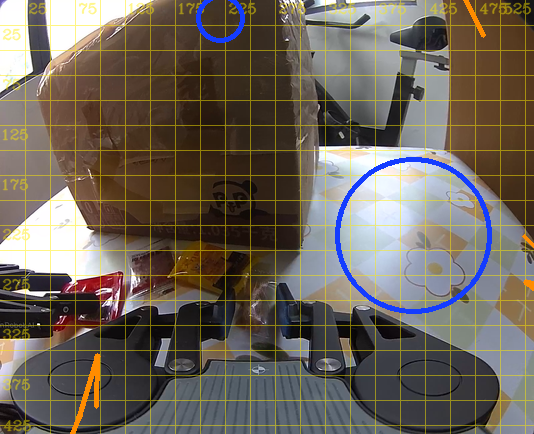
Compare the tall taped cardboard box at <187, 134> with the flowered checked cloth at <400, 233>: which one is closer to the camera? The tall taped cardboard box.
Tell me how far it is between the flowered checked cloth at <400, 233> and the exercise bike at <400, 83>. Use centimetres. Roughly 74.6 centimetres.
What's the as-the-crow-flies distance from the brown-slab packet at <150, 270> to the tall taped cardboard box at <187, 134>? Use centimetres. Roughly 12.7 centimetres.
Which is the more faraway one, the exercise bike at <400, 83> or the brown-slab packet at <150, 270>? The exercise bike.
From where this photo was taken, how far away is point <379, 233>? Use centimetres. Roughly 21.2 centimetres.
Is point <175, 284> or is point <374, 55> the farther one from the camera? Point <374, 55>.
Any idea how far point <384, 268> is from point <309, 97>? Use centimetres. Roughly 15.4 centimetres.
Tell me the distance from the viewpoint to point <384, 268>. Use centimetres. Roughly 17.9 centimetres.
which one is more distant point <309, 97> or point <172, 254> Point <172, 254>.
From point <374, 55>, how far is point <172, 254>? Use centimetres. Roughly 121.7 centimetres.
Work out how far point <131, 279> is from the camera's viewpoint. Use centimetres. Roughly 21.0 centimetres.
